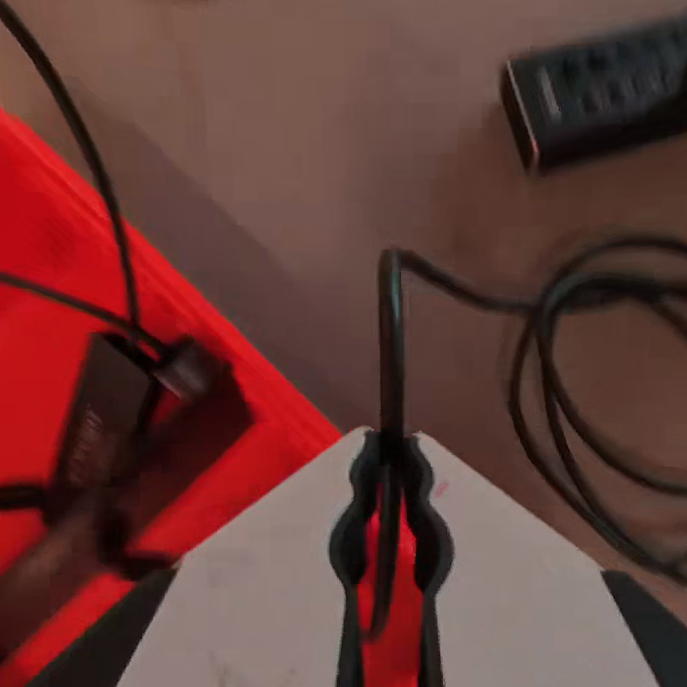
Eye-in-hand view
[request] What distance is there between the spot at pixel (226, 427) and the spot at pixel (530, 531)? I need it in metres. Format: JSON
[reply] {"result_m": 0.231}
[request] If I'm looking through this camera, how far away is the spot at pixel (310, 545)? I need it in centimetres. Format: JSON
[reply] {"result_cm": 9.6}
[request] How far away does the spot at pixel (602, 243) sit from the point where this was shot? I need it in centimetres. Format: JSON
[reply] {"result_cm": 35.8}
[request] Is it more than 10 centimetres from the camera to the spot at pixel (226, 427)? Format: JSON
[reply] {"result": true}
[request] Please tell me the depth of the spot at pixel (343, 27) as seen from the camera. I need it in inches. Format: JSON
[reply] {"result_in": 16.2}
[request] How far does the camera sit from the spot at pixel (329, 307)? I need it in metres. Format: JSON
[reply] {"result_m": 0.362}
